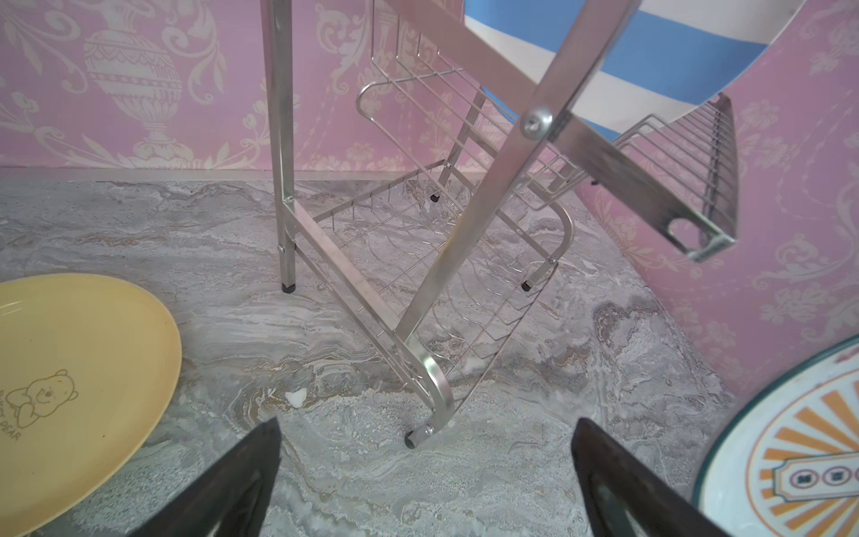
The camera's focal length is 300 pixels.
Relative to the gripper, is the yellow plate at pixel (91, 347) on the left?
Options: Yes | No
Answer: Yes
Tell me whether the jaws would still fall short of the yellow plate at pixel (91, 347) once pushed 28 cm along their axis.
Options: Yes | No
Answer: No
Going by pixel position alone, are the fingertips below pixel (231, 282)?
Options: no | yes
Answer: yes
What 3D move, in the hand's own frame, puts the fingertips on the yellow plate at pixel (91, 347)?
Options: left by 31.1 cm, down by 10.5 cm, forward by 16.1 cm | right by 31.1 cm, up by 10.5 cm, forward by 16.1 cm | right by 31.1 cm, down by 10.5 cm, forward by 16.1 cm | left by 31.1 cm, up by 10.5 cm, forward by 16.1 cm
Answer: left by 31.1 cm, down by 10.5 cm, forward by 16.1 cm
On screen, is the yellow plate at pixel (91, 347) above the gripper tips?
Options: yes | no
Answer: yes
